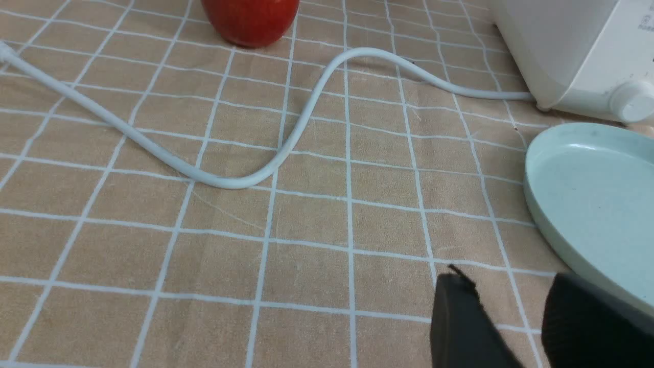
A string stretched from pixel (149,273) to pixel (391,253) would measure 12.7 centimetres.
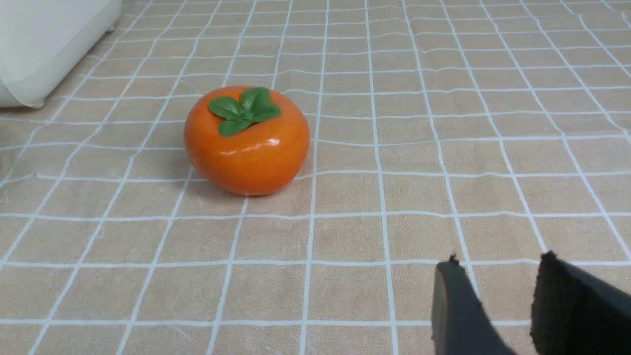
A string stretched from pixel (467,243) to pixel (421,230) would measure 2.9 centimetres.
